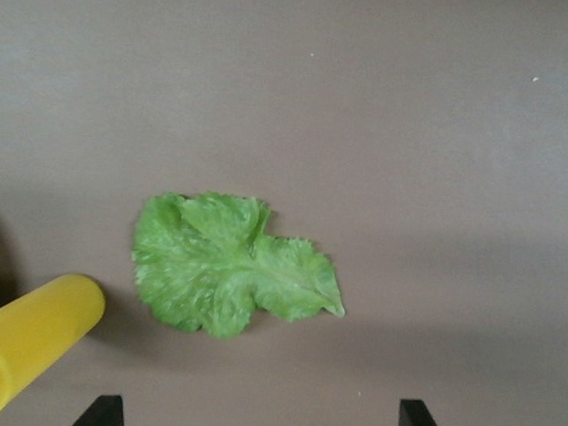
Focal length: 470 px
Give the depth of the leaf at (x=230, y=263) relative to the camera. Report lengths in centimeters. About 35.5 centimeters.
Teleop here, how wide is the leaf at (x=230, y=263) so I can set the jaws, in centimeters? About 9.9 centimeters.
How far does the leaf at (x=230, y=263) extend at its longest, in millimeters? About 141 millimeters.
